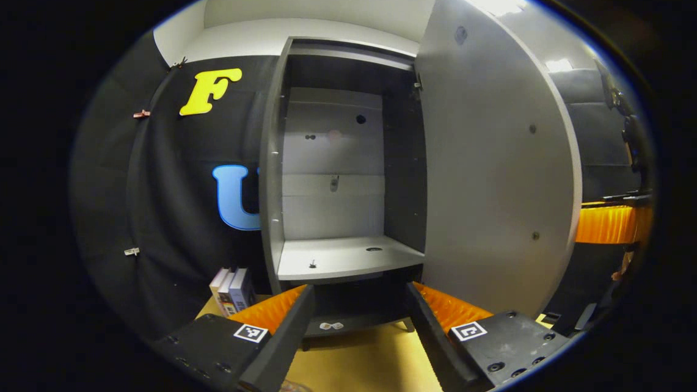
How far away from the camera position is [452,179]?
0.364m

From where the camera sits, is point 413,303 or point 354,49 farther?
point 354,49

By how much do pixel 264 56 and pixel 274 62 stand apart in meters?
0.092

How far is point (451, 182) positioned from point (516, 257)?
0.723 ft

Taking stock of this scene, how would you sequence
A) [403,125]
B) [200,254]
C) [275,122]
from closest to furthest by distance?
[275,122]
[403,125]
[200,254]

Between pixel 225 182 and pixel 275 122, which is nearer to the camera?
pixel 275 122

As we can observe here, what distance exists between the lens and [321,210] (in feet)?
2.190

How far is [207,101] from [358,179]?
0.835 metres

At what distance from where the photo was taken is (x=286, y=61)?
1.140 ft

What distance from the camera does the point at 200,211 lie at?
66.5 cm

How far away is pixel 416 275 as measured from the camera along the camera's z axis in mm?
478

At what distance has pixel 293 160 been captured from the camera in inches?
25.28

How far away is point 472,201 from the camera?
0.312 metres

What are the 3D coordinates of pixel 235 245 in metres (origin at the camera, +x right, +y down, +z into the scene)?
(-0.490, 0.244, 0.720)

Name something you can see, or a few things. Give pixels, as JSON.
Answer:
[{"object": "grey cabinet", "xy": [272, 173]}, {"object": "yellow table", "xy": [359, 362]}]

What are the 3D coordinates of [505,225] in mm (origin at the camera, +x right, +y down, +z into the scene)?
(252, 54, 238)

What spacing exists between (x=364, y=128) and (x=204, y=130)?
0.707m

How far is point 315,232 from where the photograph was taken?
66.8 cm
